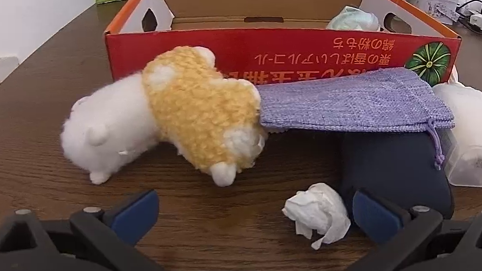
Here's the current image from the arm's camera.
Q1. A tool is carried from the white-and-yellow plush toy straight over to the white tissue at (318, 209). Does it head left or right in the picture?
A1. right

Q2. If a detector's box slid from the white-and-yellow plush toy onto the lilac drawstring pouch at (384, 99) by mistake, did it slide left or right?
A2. right

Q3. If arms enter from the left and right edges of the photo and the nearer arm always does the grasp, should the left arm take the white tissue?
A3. no

